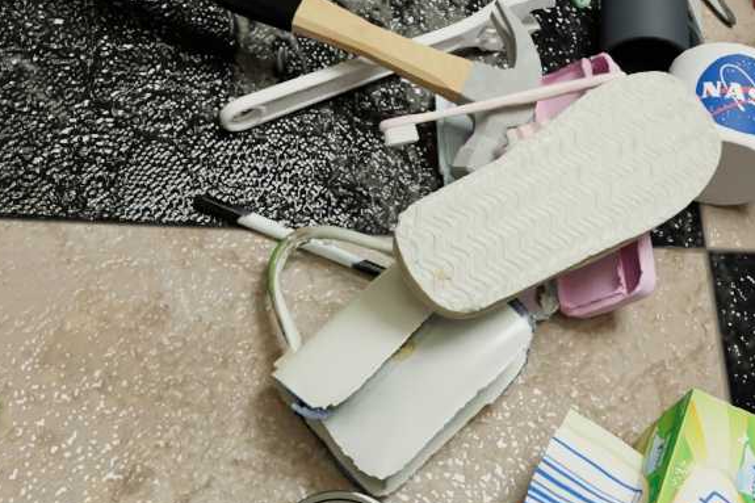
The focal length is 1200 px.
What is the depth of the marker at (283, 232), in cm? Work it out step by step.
Opposite edges: (194, 199), (382, 272)
Actual size across the line of sight ≈ 14.0 cm
Size in the image = √((382 - 194)² + (272 - 199)²) = 202 px
Depth = focal length · actual size / size in the image = 1200 · 14.0 / 202 = 83.2 cm
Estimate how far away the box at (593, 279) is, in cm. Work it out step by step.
Opposite edges: (548, 73), (645, 298)
Actual size across the line of sight ≈ 18.1 cm
Size in the image = √((645 - 548)² + (298 - 73)²) = 245 px
Depth = focal length · actual size / size in the image = 1200 · 18.1 / 245 = 88.7 cm
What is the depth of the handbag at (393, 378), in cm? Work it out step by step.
Opposite edges: (269, 304), (553, 304)
Actual size across the line of sight ≈ 18.3 cm
Size in the image = 553 - 269 = 284 px
Depth = focal length · actual size / size in the image = 1200 · 18.3 / 284 = 77.3 cm
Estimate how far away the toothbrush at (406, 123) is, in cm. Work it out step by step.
Opposite edges: (382, 136), (618, 71)
Actual size across the line of sight ≈ 16.9 cm
Size in the image = √((618 - 382)² + (136 - 71)²) = 245 px
Depth = focal length · actual size / size in the image = 1200 · 16.9 / 245 = 82.8 cm
